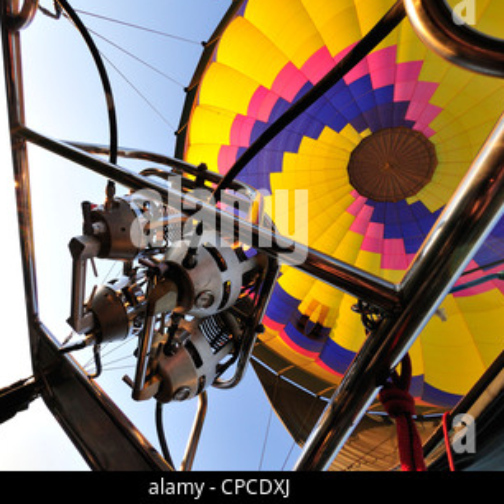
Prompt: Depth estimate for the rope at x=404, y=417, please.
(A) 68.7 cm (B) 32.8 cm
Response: (A)

